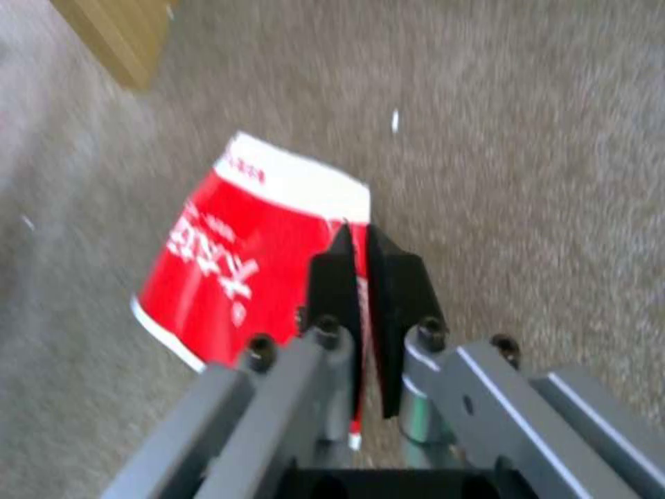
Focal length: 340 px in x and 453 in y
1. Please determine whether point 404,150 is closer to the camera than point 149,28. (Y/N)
Y
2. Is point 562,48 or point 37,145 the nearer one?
point 562,48
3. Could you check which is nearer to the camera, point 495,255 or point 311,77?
point 495,255
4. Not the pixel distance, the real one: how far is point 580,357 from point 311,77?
about 225 mm
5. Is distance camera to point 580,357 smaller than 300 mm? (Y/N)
Y
